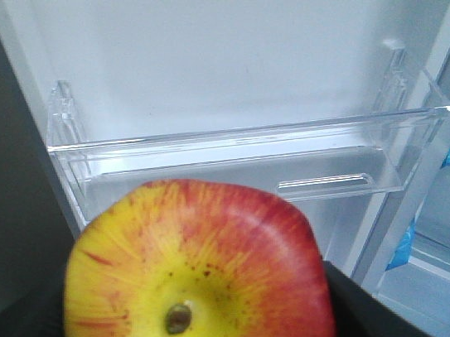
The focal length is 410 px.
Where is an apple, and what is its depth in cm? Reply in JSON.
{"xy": [197, 294], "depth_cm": 9.2}
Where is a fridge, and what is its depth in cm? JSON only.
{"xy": [328, 105], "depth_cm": 38.2}
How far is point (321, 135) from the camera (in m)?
0.382
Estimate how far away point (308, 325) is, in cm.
8.9
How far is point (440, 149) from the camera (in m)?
0.399
